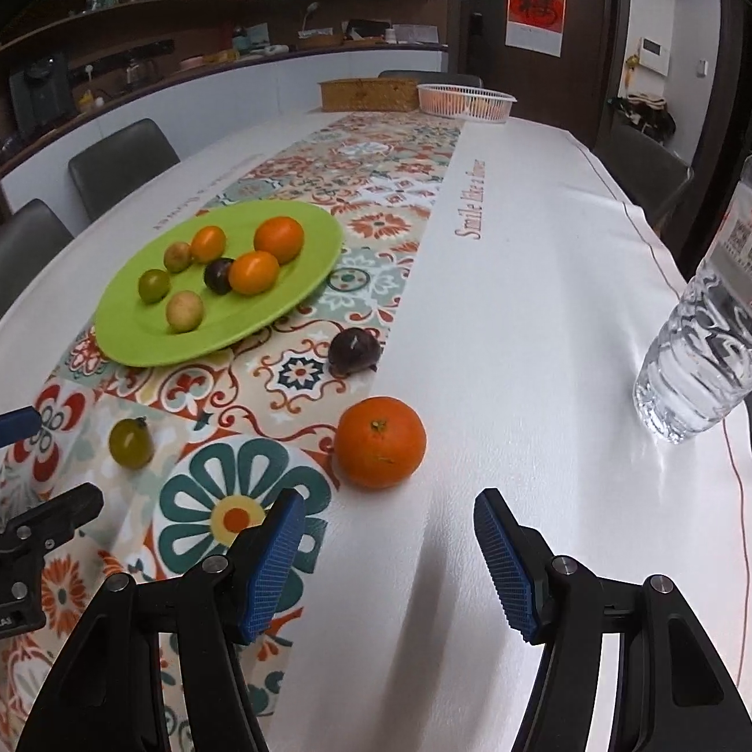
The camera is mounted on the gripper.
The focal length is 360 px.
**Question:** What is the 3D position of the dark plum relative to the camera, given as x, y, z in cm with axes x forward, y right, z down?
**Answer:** (18.5, -1.9, -2.5)

